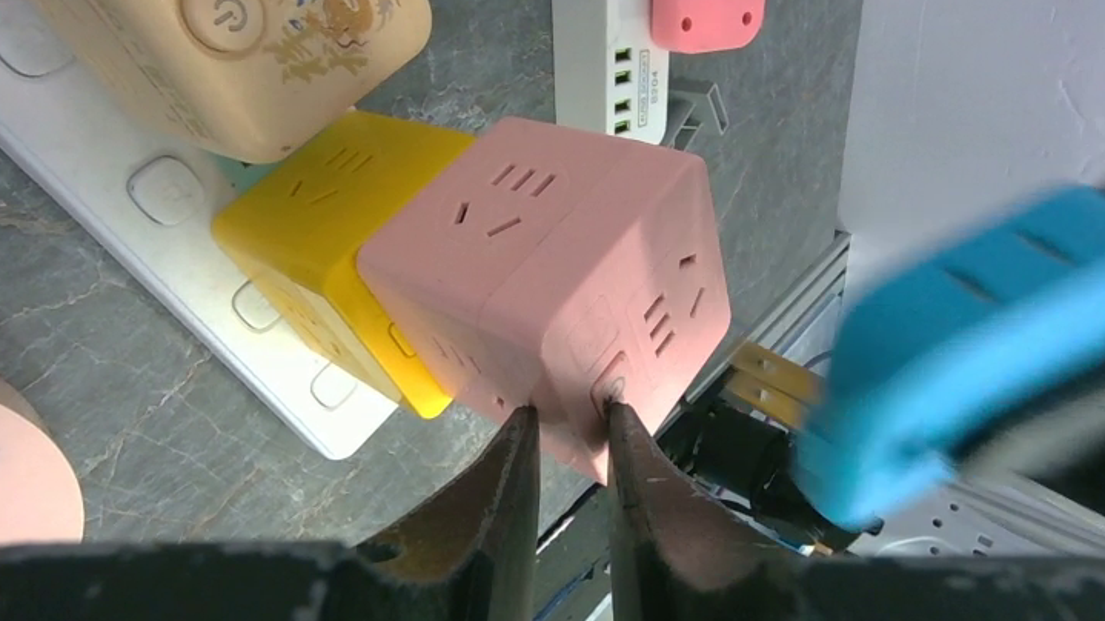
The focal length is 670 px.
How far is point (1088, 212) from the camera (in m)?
0.10
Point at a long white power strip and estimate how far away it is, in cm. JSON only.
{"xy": [139, 185], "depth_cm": 16.4}
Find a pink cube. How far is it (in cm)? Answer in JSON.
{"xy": [541, 269], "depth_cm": 12.9}
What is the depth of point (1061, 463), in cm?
14.7
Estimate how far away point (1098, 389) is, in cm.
11.5
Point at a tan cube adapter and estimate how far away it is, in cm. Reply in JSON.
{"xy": [234, 49], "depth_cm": 11.8}
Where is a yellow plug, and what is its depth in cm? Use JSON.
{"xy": [292, 229], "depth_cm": 16.5}
